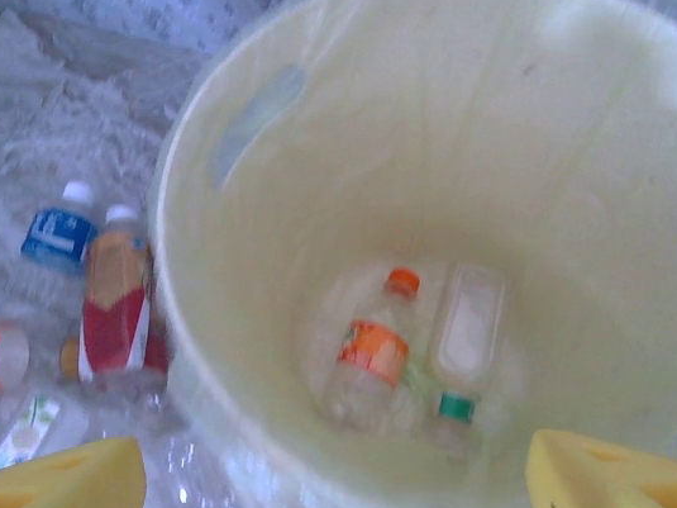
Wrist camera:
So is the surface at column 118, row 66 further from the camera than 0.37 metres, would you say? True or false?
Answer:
true
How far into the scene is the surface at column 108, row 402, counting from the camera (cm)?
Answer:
46.0 centimetres
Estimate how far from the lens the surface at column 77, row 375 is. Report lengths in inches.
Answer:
16.7 inches
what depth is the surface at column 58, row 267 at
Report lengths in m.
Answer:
0.486 metres
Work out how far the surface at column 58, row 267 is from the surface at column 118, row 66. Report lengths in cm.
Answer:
31.5 centimetres
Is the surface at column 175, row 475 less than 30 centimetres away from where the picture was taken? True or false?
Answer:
false
